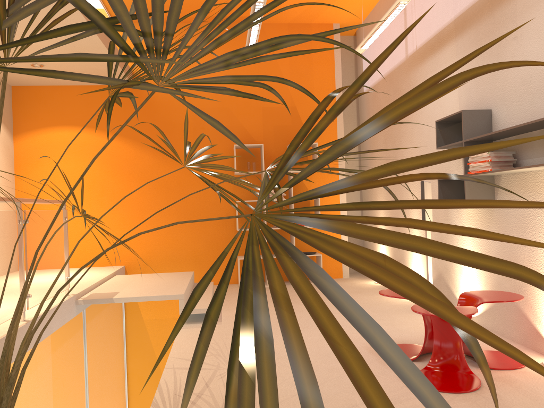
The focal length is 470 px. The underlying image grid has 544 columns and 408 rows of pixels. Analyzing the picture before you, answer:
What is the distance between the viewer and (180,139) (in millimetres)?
6864

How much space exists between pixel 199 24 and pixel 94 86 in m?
6.25

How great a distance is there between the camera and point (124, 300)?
4524 mm

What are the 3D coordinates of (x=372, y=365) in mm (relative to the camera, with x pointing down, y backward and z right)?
(1112, -3250, 691)

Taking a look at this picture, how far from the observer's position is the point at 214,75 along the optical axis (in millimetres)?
6923

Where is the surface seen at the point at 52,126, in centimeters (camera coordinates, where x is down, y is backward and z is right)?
(-110, -668, -311)

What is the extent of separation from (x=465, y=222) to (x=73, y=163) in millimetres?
5230

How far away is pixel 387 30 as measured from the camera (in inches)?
240

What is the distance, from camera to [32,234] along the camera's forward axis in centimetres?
361

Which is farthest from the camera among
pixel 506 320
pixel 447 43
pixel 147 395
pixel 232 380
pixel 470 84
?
pixel 147 395

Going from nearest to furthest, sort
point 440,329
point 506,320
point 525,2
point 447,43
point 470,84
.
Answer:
point 440,329, point 525,2, point 506,320, point 470,84, point 447,43

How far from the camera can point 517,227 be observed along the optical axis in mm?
3569

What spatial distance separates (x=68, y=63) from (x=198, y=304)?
336 centimetres

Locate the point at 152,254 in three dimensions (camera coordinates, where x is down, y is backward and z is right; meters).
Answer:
(0.73, -6.80, -1.73)

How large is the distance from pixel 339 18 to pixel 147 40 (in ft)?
21.0

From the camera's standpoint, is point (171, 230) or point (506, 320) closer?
point (506, 320)

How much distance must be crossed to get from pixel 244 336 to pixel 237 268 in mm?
6242

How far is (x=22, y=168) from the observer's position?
6.63m

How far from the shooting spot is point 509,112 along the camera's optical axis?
142 inches

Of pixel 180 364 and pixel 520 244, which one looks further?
pixel 180 364

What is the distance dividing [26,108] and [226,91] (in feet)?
20.4

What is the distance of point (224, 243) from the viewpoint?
6.92m

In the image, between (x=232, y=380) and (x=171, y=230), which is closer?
(x=232, y=380)
